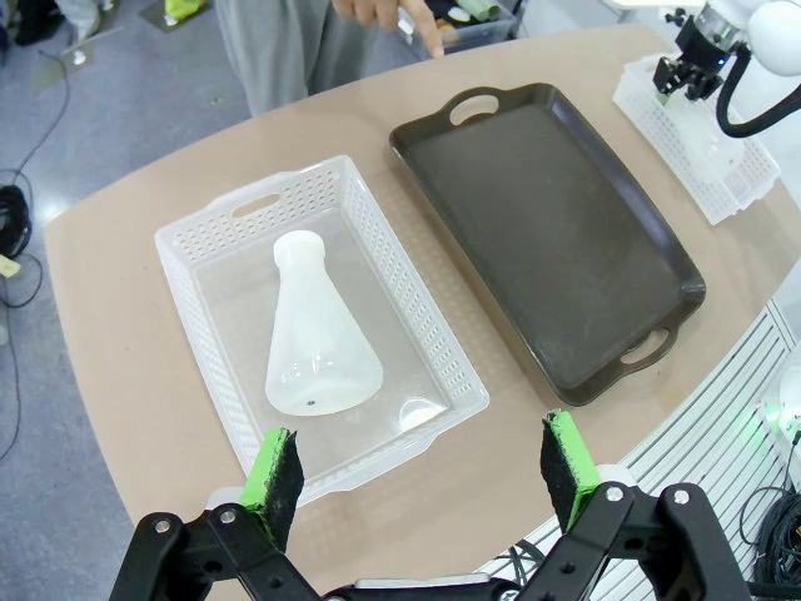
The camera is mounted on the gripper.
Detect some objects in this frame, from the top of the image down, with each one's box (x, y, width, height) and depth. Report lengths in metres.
- white plastic basket: [613, 55, 167, 169]; 0.621 m
- brown serving tray: [390, 84, 316, 322]; 0.523 m
- white plastic basket: [155, 157, 333, 346]; 0.467 m
- white plastic flask: [265, 230, 118, 186]; 0.356 m

